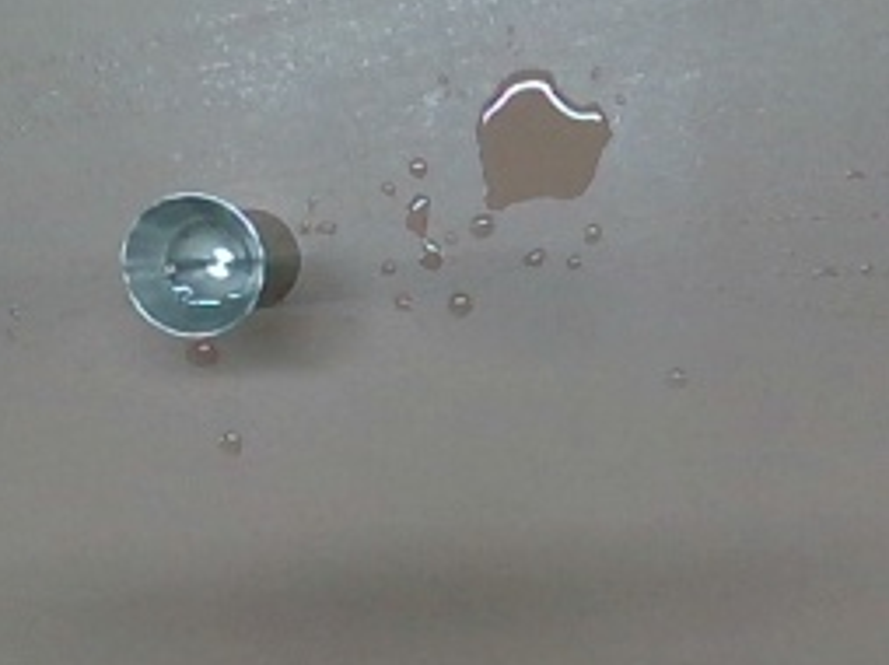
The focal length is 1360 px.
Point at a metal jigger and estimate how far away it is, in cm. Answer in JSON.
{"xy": [201, 260], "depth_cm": 46.3}
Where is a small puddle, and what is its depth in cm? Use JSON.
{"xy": [547, 141], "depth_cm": 55.7}
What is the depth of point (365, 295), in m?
0.569
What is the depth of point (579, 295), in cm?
57.0
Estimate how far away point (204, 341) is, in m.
0.572
